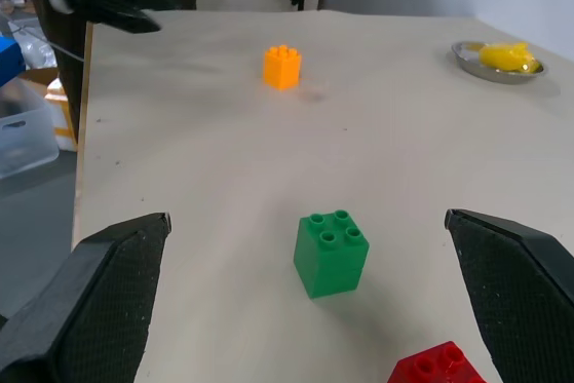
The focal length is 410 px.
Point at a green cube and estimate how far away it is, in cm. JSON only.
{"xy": [329, 254], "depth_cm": 21.8}
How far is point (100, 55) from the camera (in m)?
0.512
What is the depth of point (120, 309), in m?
0.073
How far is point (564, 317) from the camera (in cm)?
6.3
